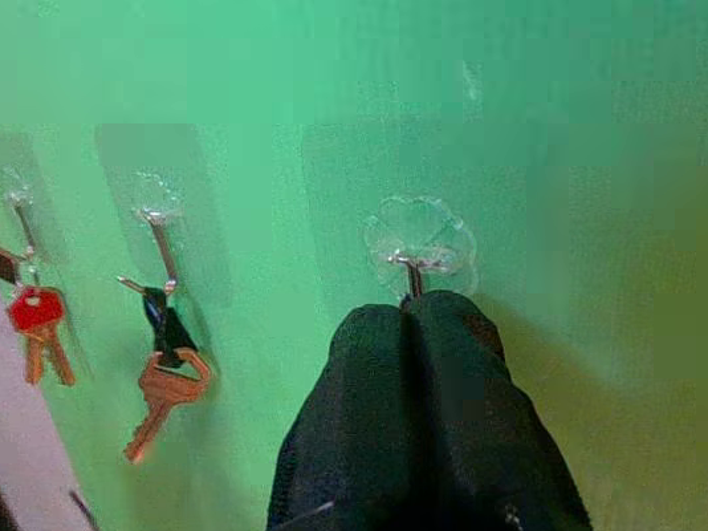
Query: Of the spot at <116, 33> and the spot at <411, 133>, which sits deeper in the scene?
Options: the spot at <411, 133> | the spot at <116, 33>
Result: the spot at <116, 33>
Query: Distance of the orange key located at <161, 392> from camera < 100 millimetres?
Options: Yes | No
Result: No
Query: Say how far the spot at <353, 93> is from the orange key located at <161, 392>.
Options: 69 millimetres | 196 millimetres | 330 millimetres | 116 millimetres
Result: 116 millimetres
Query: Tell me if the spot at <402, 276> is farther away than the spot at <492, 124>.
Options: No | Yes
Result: Yes
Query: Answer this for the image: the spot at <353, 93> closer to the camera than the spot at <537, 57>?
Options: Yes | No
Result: No
